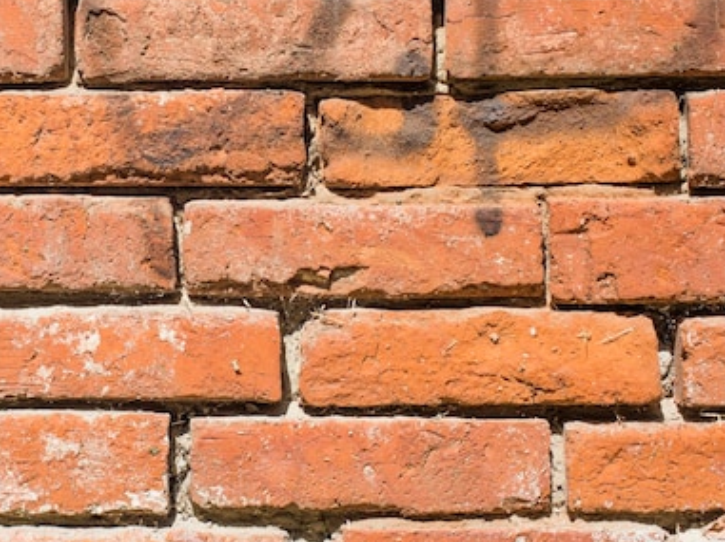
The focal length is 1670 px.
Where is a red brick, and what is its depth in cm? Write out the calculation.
Pixel: (478, 358)
Endpoints: (303, 358), (653, 358)
Size in pixels = 653 - 303 = 350 px
Physical size ≈ 23.4 cm
Distance = focal length × physical size / size in pixels = 1670 × 23.4 / 350 = 111.7 cm
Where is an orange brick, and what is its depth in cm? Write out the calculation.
Pixel: (364, 250)
Endpoints: (181, 250), (539, 253)
Size in pixels = √((539 - 181)² + (253 - 250)²) = 358 px
Physical size ≈ 24.0 cm
Distance = focal length × physical size / size in pixels = 1670 × 24.0 / 358 = 112.0 cm
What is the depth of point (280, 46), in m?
1.124
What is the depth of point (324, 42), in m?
1.123
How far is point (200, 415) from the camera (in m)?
1.131
